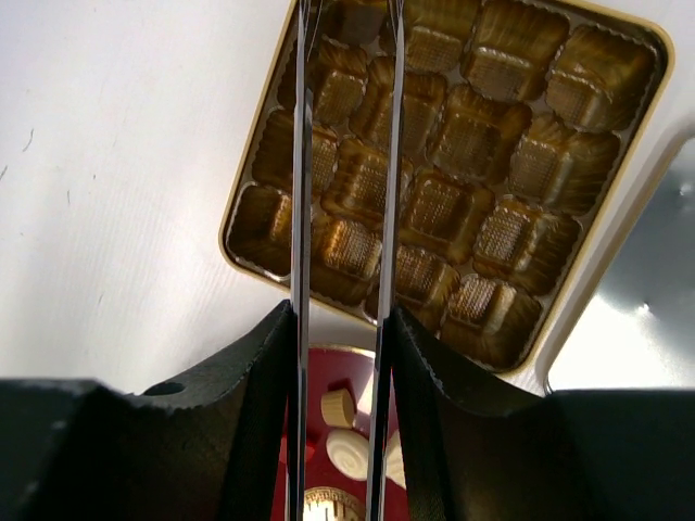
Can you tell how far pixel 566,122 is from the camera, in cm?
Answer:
20.4cm.
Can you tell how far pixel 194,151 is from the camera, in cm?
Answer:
29.5cm.
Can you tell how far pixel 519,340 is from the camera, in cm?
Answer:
22.3cm.
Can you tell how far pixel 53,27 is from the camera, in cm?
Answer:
30.6cm.
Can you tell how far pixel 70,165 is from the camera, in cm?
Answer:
31.7cm.
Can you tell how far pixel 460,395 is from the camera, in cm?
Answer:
7.1cm.
